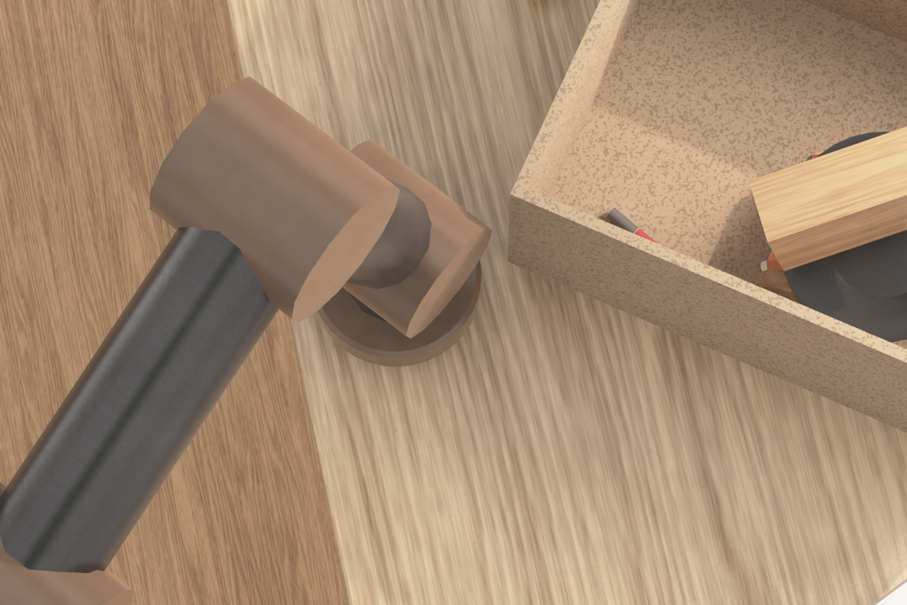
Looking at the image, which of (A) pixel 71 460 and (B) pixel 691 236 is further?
(B) pixel 691 236

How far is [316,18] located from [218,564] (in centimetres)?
77.6

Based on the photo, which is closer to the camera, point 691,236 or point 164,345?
point 164,345

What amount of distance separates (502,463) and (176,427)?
1.539 ft

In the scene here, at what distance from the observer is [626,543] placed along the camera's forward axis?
178.9cm

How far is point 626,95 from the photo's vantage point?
187.8 centimetres

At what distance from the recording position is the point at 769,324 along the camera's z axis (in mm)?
1705

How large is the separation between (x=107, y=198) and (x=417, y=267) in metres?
0.991

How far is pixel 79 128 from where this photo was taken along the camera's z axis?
260.9cm

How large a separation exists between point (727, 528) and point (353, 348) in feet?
1.019

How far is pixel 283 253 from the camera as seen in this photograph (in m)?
1.349

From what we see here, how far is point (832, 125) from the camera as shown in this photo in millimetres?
1870

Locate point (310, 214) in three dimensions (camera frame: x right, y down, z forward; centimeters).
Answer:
(-8.0, -5.0, 134.6)

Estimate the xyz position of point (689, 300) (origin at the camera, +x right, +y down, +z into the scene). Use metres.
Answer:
(0.171, -0.001, 1.734)

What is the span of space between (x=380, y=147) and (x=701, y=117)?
29.5cm

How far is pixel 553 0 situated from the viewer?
1903 millimetres

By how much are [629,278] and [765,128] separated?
20.5 cm

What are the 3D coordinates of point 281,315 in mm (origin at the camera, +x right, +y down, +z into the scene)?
(-183, 14, 2551)

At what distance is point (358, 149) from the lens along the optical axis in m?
1.697

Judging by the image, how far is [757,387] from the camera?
1819 millimetres

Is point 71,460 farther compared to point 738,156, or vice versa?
point 738,156
